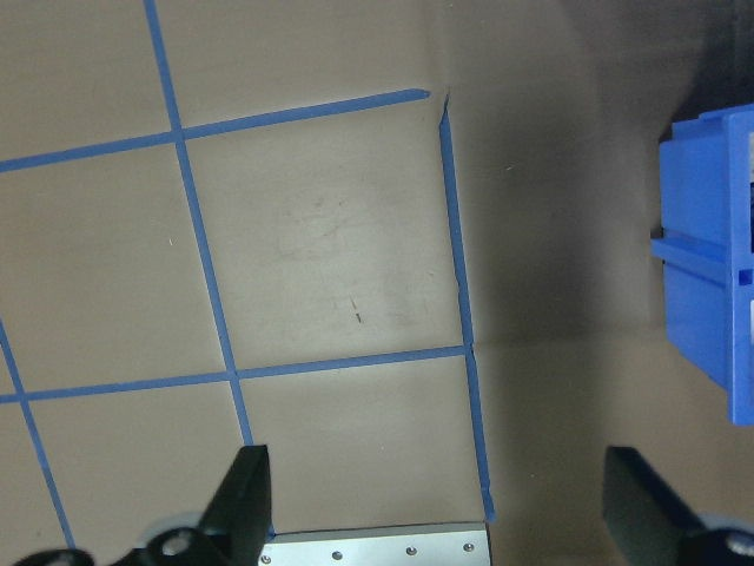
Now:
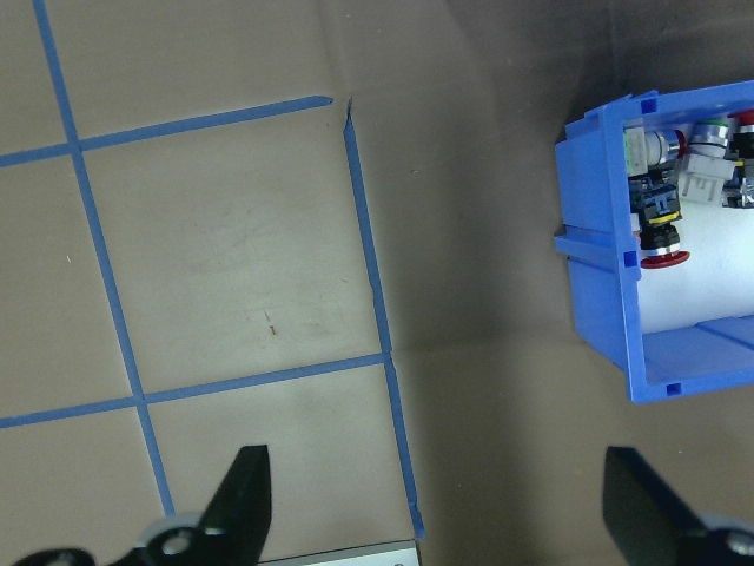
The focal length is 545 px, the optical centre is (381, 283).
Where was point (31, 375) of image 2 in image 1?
[135, 347]
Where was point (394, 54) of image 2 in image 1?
[495, 46]
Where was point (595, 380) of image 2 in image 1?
[680, 385]
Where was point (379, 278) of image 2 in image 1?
[466, 273]
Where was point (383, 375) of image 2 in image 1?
[463, 366]
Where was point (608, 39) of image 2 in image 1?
[729, 32]
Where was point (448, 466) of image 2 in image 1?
[522, 457]
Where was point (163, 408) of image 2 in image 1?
[253, 384]
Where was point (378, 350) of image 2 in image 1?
[460, 343]
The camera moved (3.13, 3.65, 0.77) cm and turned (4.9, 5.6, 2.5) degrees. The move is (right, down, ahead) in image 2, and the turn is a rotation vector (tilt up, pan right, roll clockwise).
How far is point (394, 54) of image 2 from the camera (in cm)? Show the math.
Same point in image 1: (495, 46)
Lens distortion: small
Corrected for the turn = (495, 46) rotated by (-4.9, -5.6, -2.5) degrees = (429, 99)
Parallax in y = 99 - 54 = 45 px
Pixels from centre = 99 - 283 = -184 px
Depth = (focal length · move down - pixels from centre · move ahead) / parallax = (545 · 3.65 - (-184) · 0.77) / 45 = (1989.25 - (-141.68)) / 45 = 2130.93 / 45 = 47.4 cm
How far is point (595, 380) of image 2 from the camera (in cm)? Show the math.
Same point in image 1: (680, 385)
Lens distortion: small
Corrected for the turn = (680, 385) rotated by (-4.9, -5.6, -2.5) degrees = (624, 416)
Parallax in y = 416 - 380 = 36 px
Pixels from centre = 416 - 283 = 133 px
Depth = (focal length · move down - pixels from centre · move ahead) / parallax = (545 · 3.65 - 133 · 0.77) / 36 = (1989.25 - 102.41) / 36 = 1886.84 / 36 = 52.4 cm
